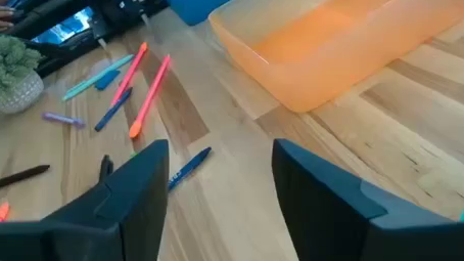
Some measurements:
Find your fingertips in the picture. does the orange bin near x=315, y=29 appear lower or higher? higher
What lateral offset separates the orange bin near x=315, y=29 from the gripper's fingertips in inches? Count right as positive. 5.7
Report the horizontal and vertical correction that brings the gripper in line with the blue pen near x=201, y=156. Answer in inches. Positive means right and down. (-0.1, 4.6)
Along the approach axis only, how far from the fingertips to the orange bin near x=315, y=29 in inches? 13.1
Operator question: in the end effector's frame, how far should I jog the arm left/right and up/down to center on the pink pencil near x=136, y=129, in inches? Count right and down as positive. (-3.2, 5.0)
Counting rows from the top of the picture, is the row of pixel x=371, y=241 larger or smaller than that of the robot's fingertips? larger
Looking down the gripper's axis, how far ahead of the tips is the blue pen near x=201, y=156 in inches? 7.6
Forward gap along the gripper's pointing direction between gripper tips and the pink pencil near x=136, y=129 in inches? 10.7
